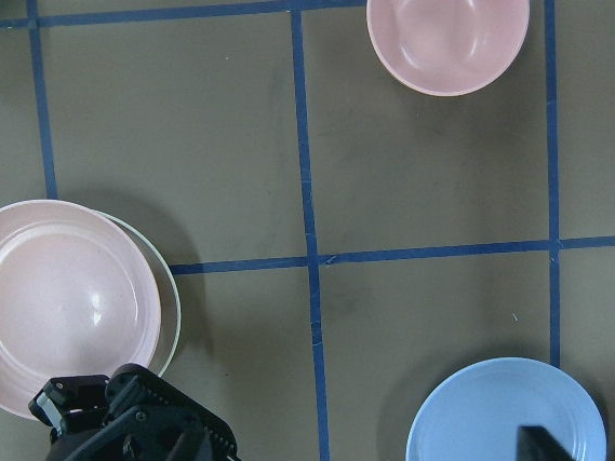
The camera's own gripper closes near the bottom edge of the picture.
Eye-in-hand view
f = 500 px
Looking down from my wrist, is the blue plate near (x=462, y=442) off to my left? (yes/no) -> no
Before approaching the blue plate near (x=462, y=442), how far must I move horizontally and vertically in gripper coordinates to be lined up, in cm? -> Move the gripper 12.9 cm right and 16.2 cm down.
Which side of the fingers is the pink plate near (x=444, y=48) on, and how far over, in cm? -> 10.0 cm right, roughly.
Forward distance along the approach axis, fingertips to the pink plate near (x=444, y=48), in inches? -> Roughly 12.9 in.
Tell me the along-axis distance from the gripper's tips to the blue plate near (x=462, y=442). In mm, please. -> About 339 mm, forward only.
